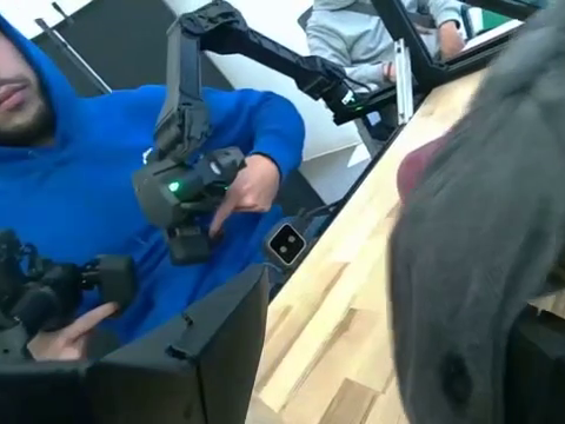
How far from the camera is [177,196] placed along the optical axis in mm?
472

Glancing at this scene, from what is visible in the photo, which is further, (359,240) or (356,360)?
(359,240)

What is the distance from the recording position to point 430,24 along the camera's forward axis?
1417mm

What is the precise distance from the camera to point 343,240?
0.49 metres

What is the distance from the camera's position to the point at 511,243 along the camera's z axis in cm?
7.0

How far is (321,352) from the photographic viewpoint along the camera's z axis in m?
0.35

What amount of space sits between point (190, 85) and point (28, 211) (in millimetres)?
359

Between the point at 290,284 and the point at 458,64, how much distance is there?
19.50 inches

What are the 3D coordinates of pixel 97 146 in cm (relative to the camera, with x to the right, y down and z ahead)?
(-32.5, -11.5, 70.2)

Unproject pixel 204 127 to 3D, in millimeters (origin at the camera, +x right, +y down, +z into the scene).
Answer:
(-103, -113, 522)

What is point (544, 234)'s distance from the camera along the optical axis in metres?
0.07

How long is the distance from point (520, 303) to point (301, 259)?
1.482 ft

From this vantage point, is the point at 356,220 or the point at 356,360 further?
the point at 356,220

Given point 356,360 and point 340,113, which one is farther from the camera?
point 340,113

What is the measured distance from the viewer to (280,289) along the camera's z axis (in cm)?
50.0

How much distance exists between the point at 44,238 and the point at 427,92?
0.72m

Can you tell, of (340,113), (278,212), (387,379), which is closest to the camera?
(387,379)

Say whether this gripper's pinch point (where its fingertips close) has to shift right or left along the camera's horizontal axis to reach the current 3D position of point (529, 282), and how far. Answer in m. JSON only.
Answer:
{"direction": "right", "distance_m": 0.026}

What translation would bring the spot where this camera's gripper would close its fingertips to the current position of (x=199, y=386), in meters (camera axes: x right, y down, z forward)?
(-0.033, 0.008, -0.048)

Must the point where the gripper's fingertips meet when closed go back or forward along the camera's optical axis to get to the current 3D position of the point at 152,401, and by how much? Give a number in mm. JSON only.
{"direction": "back", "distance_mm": 61}

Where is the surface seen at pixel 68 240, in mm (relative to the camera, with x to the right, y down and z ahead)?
(-352, 48, 664)

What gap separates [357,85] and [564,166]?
885mm

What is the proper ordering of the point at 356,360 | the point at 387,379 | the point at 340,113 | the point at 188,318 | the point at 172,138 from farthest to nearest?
1. the point at 340,113
2. the point at 172,138
3. the point at 356,360
4. the point at 387,379
5. the point at 188,318

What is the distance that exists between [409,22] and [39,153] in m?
0.68

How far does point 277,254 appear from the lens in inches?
19.74

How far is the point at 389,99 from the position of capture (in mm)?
795

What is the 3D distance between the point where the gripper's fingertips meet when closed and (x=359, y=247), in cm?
35.0
